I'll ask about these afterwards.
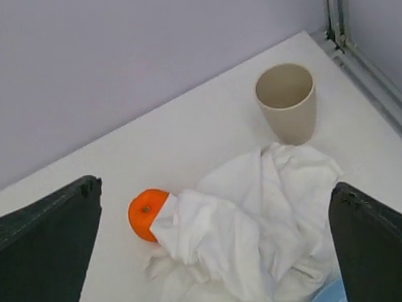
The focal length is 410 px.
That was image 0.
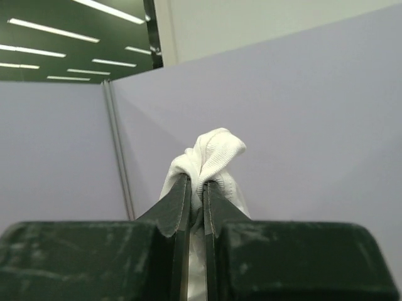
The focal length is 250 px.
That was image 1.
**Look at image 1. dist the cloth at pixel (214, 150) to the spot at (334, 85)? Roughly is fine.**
Roughly 22 inches in a straight line.

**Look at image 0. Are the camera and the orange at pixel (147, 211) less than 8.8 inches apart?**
No

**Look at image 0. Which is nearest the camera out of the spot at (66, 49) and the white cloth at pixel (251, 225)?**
That would be the white cloth at pixel (251, 225).

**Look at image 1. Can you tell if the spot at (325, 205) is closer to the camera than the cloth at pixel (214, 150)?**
No

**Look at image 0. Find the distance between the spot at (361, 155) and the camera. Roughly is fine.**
Roughly 21 inches.

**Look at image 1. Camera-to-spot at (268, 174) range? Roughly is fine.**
It's roughly 28 inches from the lens.

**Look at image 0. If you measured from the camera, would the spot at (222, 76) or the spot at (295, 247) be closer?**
The spot at (295, 247) is nearer the lens.

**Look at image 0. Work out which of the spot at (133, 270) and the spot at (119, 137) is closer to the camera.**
The spot at (133, 270).

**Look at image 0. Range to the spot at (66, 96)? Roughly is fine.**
25 inches.

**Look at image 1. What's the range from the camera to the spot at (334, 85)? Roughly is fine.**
The depth is 23 inches.

